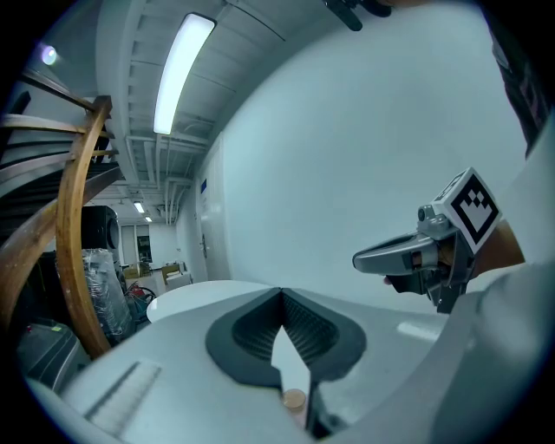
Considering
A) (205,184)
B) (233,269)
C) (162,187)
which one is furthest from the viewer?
(162,187)

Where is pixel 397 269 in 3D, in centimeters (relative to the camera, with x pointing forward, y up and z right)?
(12.4, -5.5, 14.4)

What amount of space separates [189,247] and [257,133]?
2.681m

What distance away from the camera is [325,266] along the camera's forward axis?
47.9 cm

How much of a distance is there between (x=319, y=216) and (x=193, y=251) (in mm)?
2426

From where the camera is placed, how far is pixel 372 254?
0.155 meters

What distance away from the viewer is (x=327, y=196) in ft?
1.517

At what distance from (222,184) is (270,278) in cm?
87.4

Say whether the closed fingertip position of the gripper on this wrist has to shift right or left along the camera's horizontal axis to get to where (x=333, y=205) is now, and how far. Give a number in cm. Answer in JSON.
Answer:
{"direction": "right", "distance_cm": 18.4}

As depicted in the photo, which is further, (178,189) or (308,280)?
(178,189)

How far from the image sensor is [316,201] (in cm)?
49.2

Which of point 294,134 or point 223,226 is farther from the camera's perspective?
point 223,226

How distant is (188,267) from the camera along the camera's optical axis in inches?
115.55

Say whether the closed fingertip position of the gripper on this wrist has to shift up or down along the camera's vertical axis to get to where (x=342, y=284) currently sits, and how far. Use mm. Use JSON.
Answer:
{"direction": "down", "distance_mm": 166}

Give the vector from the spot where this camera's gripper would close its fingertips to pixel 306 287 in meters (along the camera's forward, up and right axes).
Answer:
(0.431, -0.225, 0.109)

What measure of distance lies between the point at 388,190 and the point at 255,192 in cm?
64.2

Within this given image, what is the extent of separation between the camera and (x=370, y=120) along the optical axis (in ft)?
1.045

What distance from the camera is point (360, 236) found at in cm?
39.0

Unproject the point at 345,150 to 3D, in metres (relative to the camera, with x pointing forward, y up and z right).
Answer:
(0.397, 0.262, 0.230)

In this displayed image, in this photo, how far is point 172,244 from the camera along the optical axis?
10.781ft

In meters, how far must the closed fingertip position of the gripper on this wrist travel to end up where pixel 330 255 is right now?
0.403

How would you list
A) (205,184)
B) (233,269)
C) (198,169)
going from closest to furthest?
(233,269)
(205,184)
(198,169)

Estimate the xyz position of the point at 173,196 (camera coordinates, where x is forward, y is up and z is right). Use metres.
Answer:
(2.341, 0.611, -2.291)

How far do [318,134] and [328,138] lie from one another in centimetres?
4.9

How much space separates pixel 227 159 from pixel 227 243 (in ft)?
2.294

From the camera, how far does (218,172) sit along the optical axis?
1.138 m
